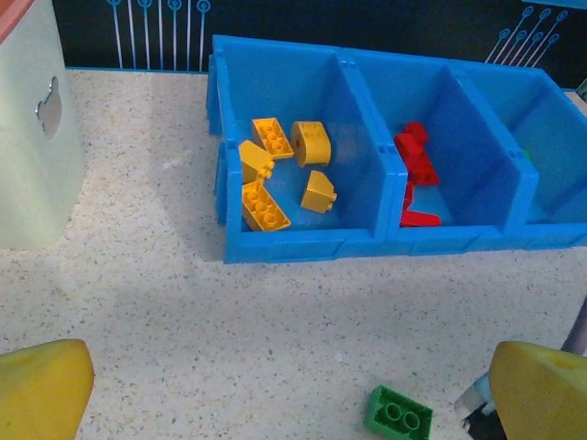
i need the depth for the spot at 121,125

About 47.6 cm.

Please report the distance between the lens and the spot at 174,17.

About 52.4 cm.

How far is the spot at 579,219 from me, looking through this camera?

About 49.8 cm.

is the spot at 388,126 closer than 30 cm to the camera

No.

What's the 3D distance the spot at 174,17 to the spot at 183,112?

About 13.2 cm.

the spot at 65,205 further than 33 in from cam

No.

